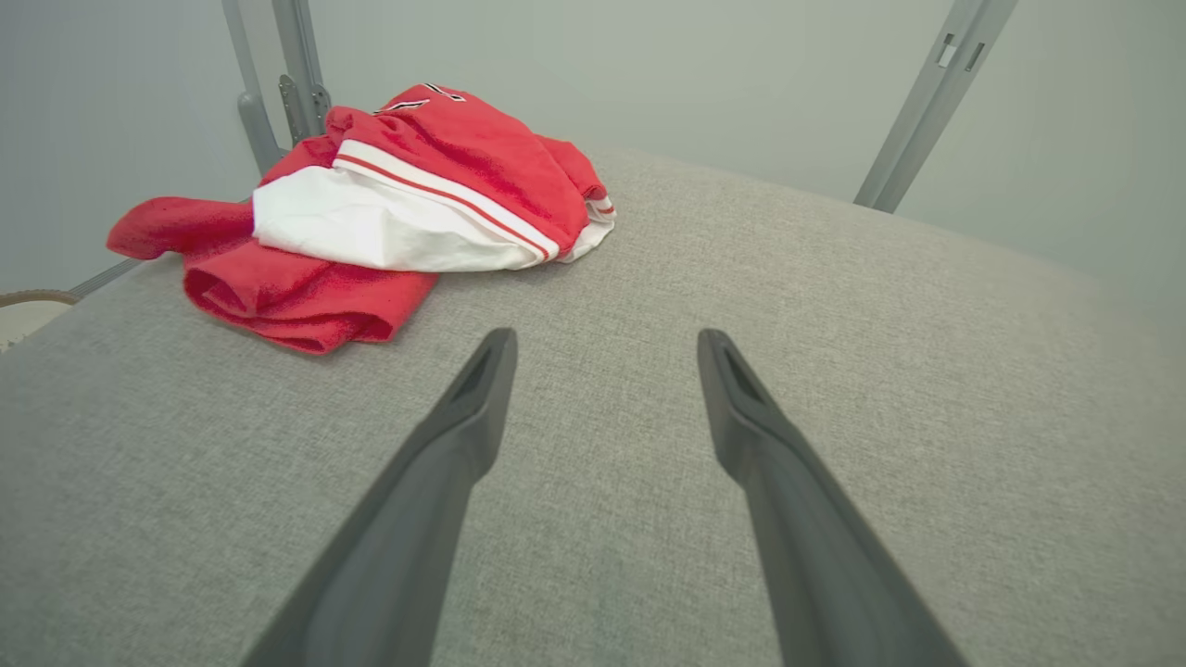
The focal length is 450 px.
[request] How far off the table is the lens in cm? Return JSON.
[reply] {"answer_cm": 16.7}
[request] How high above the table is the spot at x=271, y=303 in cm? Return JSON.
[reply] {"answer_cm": 1.7}
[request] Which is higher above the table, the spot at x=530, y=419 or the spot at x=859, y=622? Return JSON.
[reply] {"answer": "spot at x=859, y=622"}
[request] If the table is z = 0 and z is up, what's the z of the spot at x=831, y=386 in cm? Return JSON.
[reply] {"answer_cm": 0.0}
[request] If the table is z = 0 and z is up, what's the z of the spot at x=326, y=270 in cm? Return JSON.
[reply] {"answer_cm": 1.6}
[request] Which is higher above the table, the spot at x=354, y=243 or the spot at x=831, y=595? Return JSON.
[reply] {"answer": "spot at x=831, y=595"}
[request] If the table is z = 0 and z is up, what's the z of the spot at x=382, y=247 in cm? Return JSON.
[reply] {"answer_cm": 2.6}
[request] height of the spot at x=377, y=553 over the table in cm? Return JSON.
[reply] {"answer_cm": 10.3}
